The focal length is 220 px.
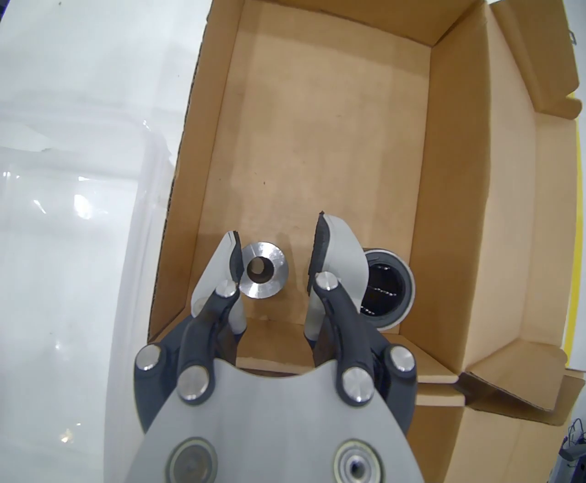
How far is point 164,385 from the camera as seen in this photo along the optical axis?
0.064 meters

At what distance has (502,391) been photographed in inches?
5.28

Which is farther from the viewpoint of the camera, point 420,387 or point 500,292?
point 500,292

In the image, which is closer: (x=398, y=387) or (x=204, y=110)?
(x=398, y=387)

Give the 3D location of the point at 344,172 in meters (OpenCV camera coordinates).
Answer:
(0.055, -0.059, 0.206)

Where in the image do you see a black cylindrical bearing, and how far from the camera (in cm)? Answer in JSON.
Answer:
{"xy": [386, 288], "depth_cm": 14.6}

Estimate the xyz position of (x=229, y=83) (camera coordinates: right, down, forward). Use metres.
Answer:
(-0.052, -0.140, 0.196)

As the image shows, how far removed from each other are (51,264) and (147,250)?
3.39 inches

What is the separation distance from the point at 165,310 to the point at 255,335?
0.066m

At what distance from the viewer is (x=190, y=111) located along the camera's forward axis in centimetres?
13.4

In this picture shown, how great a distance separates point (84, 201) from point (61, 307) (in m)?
0.096

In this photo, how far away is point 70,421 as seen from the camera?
0.592 ft

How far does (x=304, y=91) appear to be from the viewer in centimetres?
20.3

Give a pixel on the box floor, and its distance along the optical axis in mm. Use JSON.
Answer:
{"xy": [320, 136], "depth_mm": 204}

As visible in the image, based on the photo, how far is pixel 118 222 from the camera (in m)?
0.188

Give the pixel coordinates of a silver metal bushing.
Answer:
(262, 269)

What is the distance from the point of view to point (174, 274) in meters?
0.151

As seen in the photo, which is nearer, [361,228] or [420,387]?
[420,387]

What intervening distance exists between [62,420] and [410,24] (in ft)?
1.671

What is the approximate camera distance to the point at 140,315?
18.9cm
